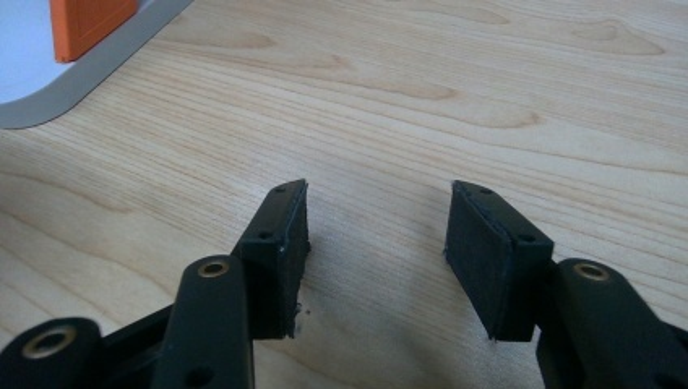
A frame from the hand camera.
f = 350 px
The 3D distance between the light wooden tabletop at (453, 89) and the grey base plate at (98, 68) comes to 15 centimetres.
The actual distance between the orange block at (90, 20) and pixel (667, 81) is close to 24 centimetres.
The estimated depth of the orange block at (90, 20) from the camera is 13 centimetres.
The camera's distance to the light wooden tabletop at (453, 89) comes out to 15 centimetres.
From the viewpoint, pixel (245, 59) is farther than pixel (302, 363) by approximately 6 centimetres.
The estimated depth of the grey base plate at (98, 68) from the camera is 14 centimetres.
The depth of pixel (279, 130) is 14 centimetres.
